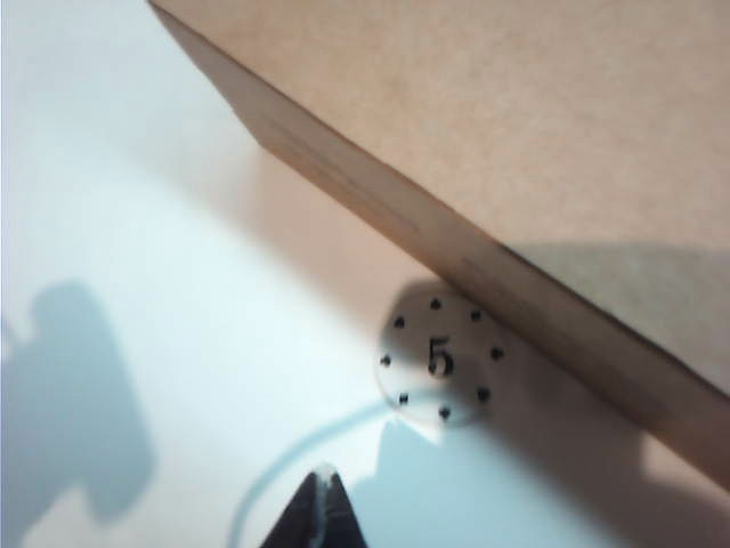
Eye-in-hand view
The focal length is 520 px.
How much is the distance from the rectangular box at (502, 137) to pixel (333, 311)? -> Roughly 8.8 centimeters.
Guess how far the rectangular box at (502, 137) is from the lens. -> Roughly 9.2 centimeters.
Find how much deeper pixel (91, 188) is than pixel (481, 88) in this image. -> Roughly 10.4 centimeters.
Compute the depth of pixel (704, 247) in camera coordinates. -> Roughly 8.1 centimeters.
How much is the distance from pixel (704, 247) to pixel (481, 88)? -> Roughly 4.6 centimeters.
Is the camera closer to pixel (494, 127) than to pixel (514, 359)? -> Yep.
